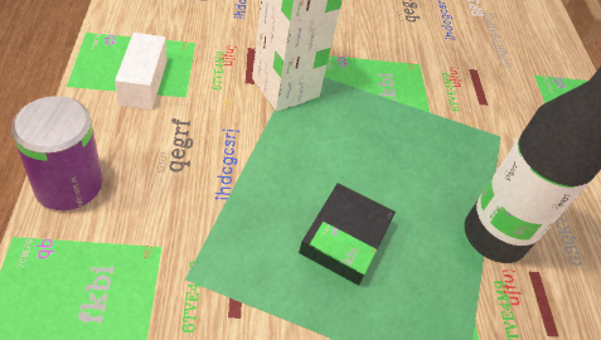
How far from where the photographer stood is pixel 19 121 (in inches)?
21.76

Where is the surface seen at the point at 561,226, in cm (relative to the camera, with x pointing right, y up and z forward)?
(31.2, -6.6, 71.2)

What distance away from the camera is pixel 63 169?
22.31 inches

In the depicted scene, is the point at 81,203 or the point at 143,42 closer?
the point at 81,203

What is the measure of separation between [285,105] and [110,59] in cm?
24.9

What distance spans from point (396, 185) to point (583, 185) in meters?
0.217

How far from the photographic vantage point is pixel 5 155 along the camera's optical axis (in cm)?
170.7

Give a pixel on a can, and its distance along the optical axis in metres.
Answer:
[58, 151], 0.545 metres

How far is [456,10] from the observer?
95.2 centimetres

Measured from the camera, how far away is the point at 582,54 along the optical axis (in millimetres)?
926

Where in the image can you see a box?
(141, 71)

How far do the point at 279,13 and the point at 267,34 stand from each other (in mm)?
50

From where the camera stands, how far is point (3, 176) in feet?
5.453

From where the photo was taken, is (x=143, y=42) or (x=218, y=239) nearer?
(x=218, y=239)

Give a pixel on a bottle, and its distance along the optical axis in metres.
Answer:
(560, 151), 0.523 metres

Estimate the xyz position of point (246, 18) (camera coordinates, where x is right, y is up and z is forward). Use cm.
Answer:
(-8.3, 23.1, 86.6)

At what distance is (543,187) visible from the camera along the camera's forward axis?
0.558 metres

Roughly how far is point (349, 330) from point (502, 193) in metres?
0.209

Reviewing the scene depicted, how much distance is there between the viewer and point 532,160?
552 mm
